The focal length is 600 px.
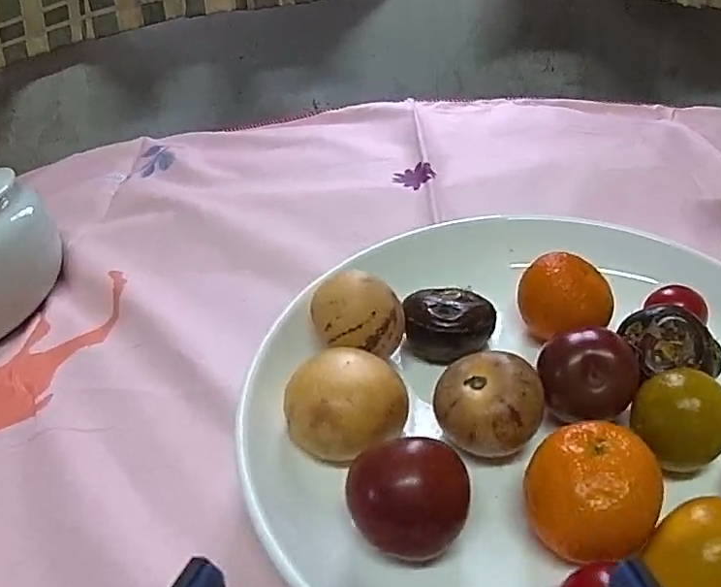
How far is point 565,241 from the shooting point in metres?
0.304

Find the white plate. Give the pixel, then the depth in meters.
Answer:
(318, 567), 0.165 meters

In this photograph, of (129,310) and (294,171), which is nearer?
(129,310)

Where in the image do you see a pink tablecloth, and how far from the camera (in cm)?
[182,227], 38.2 cm

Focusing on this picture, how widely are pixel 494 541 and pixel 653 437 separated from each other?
0.068m

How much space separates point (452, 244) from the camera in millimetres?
303

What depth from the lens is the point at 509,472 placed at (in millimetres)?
208

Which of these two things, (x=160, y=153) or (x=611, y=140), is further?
(x=160, y=153)

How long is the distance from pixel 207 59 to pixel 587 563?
3.059 ft

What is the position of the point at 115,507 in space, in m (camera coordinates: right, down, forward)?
(-0.100, 0.081, 0.213)

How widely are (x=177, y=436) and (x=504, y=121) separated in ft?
1.231

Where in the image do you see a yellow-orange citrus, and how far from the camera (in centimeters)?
[703, 557], 13.7 centimeters

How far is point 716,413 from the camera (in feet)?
0.601

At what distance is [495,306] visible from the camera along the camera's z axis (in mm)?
286

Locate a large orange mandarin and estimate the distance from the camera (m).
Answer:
(594,491), 0.159 m

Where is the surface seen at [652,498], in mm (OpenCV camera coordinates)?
(89, 60, 158)

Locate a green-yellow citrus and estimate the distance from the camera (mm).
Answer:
[683, 418], 184 mm

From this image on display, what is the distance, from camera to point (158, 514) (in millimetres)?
210

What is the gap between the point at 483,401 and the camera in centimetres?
20.1

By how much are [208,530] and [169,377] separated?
91mm

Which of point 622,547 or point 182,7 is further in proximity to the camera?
point 182,7

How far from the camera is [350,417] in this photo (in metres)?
0.205
